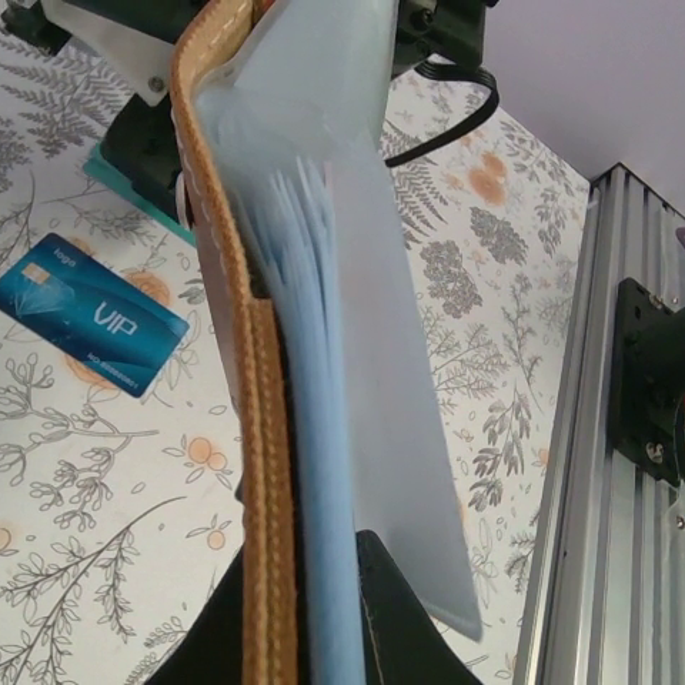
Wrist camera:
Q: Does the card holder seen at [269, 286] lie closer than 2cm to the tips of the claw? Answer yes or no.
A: no
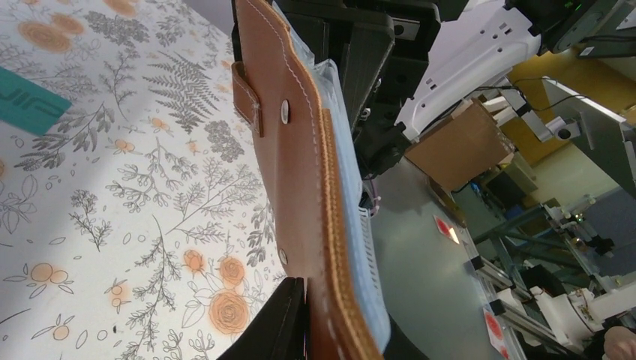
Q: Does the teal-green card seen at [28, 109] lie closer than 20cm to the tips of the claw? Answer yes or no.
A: no
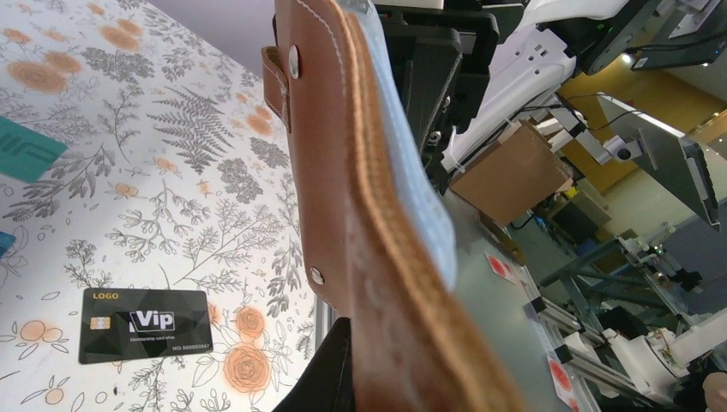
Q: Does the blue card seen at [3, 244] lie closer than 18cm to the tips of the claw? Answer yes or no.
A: no
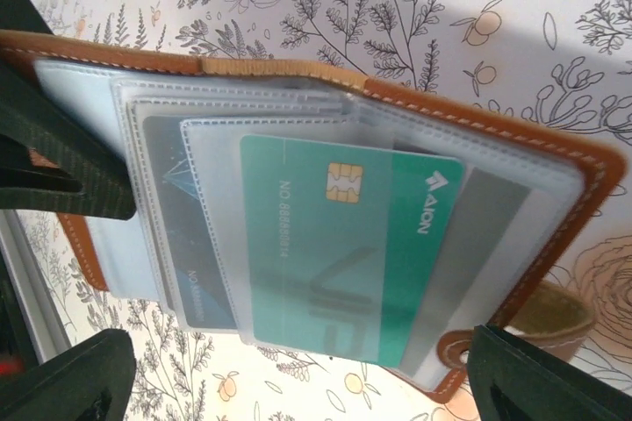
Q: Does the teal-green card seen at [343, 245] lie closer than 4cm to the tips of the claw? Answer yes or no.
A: yes
